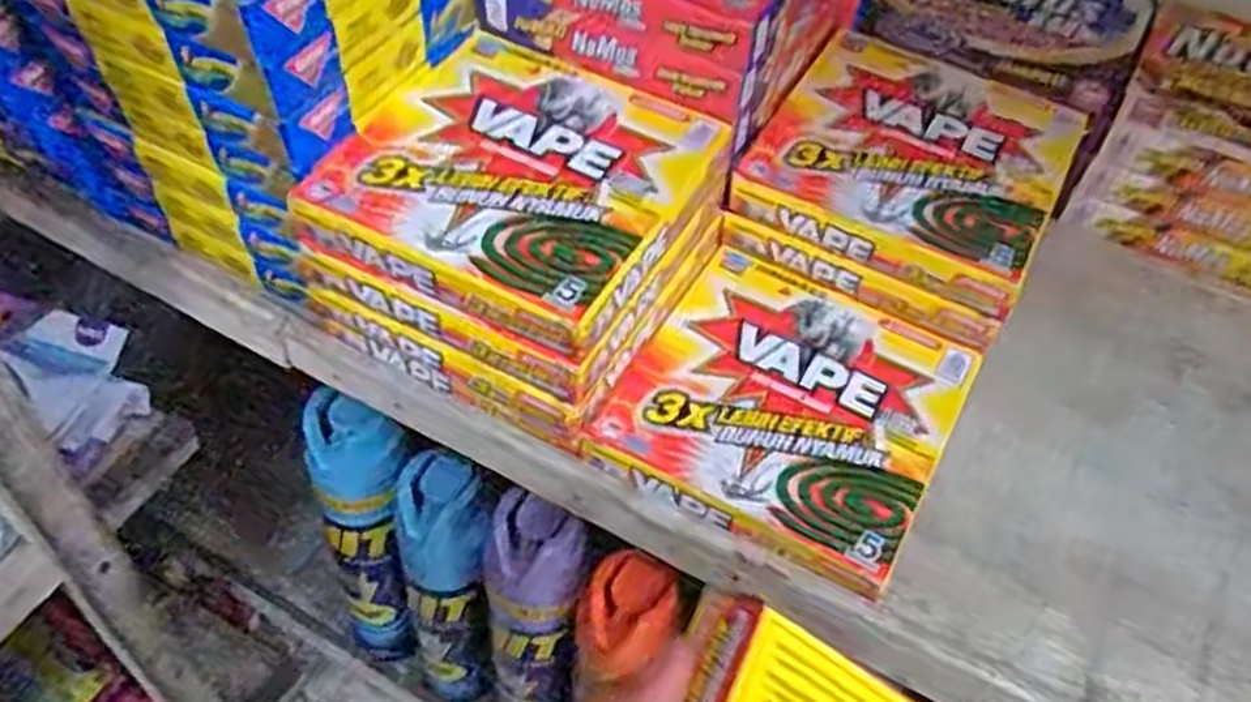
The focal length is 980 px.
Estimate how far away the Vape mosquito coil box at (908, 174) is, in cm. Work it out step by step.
Endpoints: (775, 110), (1047, 221)
Physical size ≈ 14.1 cm
Size in the image = sqrt((1047 - 775)^2 + (221 - 110)^2) = 294 px
Depth = focal length * physical size / size in the image = 980 * 14.1 / 294 = 47.0 cm
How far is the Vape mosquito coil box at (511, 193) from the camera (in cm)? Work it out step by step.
Endpoints: (337, 145), (648, 273)
Physical size ≈ 14.2 cm
Size in the image = sqrt((648 - 337)^2 + (273 - 145)^2) = 336 px
Depth = focal length * physical size / size in the image = 980 * 14.2 / 336 = 41.4 cm
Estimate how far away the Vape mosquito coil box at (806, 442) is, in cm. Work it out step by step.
Endpoints: (635, 354), (930, 481)
Physical size ≈ 14.1 cm
Size in the image = sqrt((930 - 635)^2 + (481 - 354)^2) = 321 px
Depth = focal length * physical size / size in the image = 980 * 14.1 / 321 = 43.0 cm
